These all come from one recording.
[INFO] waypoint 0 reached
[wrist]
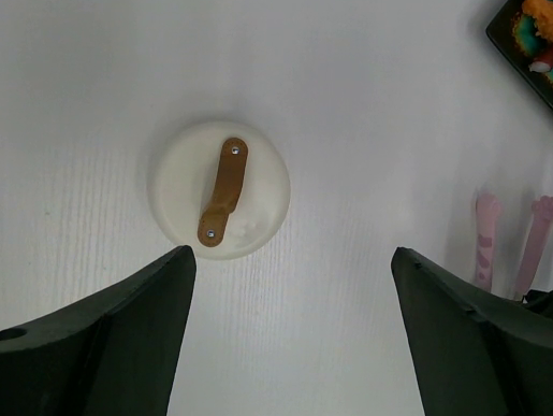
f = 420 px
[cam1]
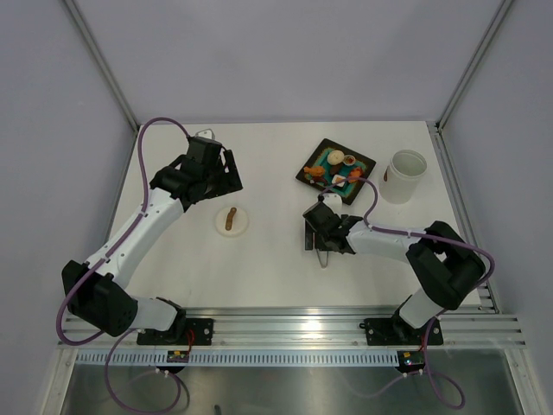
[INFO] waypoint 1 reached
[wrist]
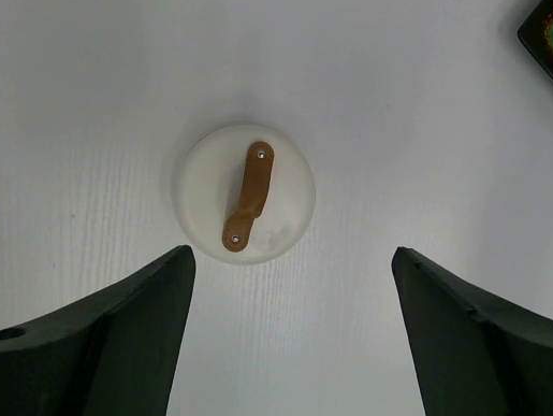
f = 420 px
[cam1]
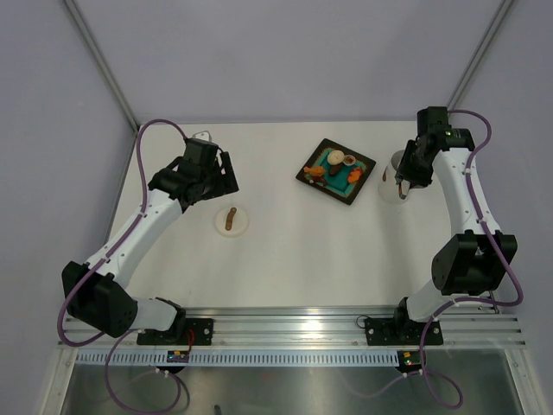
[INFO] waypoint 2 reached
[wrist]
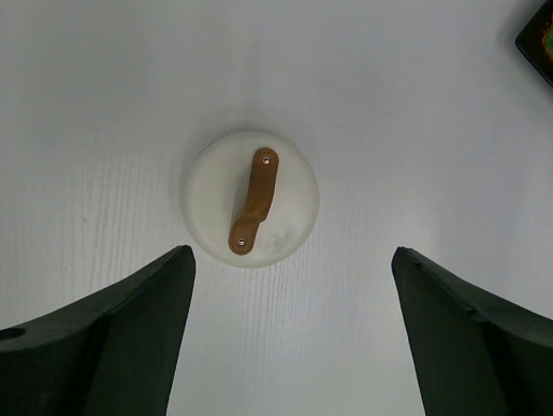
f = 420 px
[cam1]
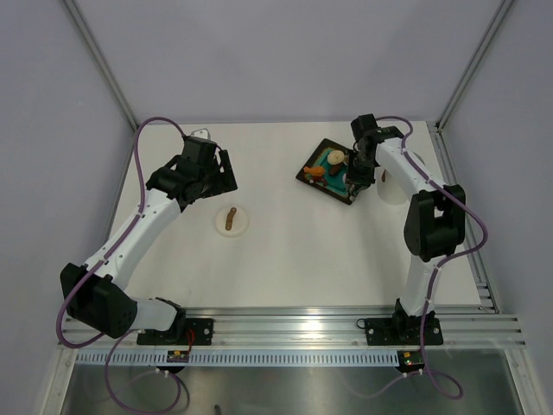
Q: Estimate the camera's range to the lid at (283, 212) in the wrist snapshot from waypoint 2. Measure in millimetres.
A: 327
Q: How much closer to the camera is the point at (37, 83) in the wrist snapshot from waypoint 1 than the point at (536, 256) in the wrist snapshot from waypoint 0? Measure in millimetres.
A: 101
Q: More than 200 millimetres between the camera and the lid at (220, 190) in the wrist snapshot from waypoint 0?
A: Yes.
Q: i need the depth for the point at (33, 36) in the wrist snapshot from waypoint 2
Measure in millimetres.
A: 303
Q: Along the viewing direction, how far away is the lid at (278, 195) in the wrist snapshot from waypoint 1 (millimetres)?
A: 316
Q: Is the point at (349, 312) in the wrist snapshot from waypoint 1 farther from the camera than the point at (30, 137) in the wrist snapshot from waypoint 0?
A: Yes.
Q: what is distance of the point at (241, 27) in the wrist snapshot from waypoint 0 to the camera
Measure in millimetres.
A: 320
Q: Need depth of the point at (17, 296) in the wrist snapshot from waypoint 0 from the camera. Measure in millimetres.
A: 317
